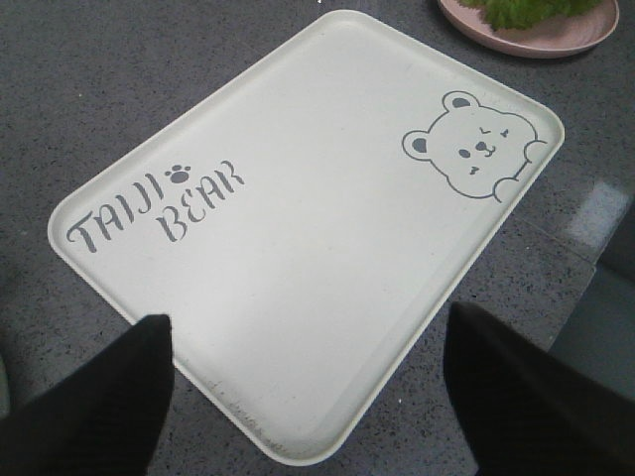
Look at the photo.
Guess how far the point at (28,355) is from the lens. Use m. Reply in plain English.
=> The point at (28,355) has a depth from the camera of 0.325 m.
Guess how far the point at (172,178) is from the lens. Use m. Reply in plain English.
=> The point at (172,178) has a depth from the camera of 0.402 m.
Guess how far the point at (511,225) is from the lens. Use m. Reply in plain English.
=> The point at (511,225) has a depth from the camera of 0.392 m.
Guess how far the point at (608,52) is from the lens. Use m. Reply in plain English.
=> The point at (608,52) has a depth from the camera of 0.516 m.
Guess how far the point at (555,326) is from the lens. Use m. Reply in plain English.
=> The point at (555,326) has a depth from the camera of 0.348 m.
